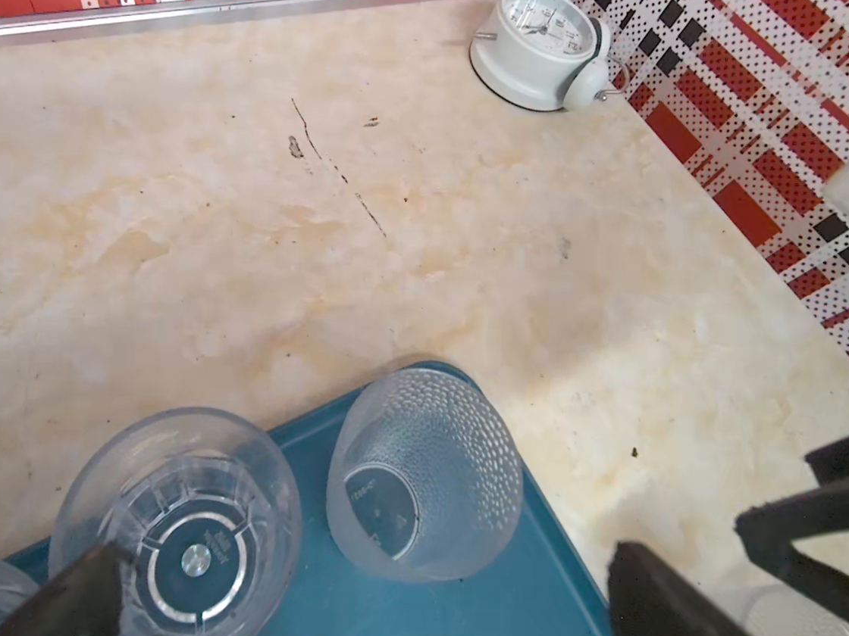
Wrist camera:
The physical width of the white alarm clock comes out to 12.4 centimeters.
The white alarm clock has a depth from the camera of 46.8 centimeters.
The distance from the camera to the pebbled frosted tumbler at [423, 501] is 28.9 centimeters.
